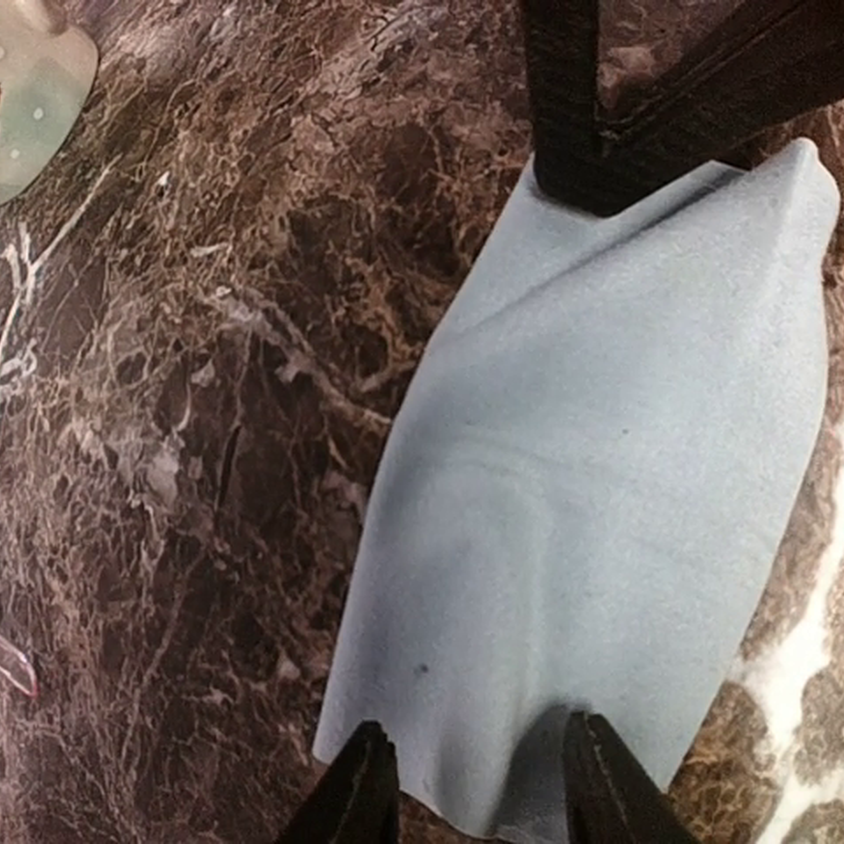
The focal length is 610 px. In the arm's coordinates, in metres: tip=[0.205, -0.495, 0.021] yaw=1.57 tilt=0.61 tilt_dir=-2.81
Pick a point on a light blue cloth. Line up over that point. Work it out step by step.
Light blue cloth: at (607, 426)
Where the gripper would land: (487, 735)
Error right in the picture ≈ 0.022 m
Error up in the picture ≈ 0.053 m
Picture right, in the arm's axes = (cos(yaw), sin(yaw)) = (cos(1.57), sin(1.57)) = (0.001, 1.000)
Picture up, in the arm's axes = (-sin(yaw), cos(yaw)) = (-1.000, 0.001)
Move = error right · picture right + error up · picture up = 0.022 · (0.001, 1.000) + 0.053 · (-1.000, 0.001) = (-0.053, 0.022) m
Target = tip + move = (0.205, -0.495) + (-0.053, 0.022) = (0.152, -0.473) m
Length of the move = √((-0.053)² + 0.022²) = 0.057 m
Already lined up (within 0.02 m)? 0.057 ≥ 0.02, so no
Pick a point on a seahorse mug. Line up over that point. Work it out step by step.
Seahorse mug: at (9, 71)
Where the gripper would land: (487, 735)
Error right in the picture ≈ -0.133 m
Error up in the picture ≈ 0.164 m
Picture right, in the arm's axes = (cos(yaw), sin(yaw)) = (cos(1.57), sin(1.57)) = (0.001, 1.000)
Picture up, in the arm's axes = (-sin(yaw), cos(yaw)) = (-1.000, 0.001)
Move = error right · picture right + error up · picture up = -0.133 · (0.001, 1.000) + 0.164 · (-1.000, 0.001) = (-0.164, -0.133) m
Target = tip + move = (0.205, -0.495) + (-0.164, -0.133) = (0.041, -0.628) m
Length of the move = √((-0.164)² + (-0.133)²) = 0.211 m
Already lined up (within 0.02 m)? 0.211 ≥ 0.02, so no
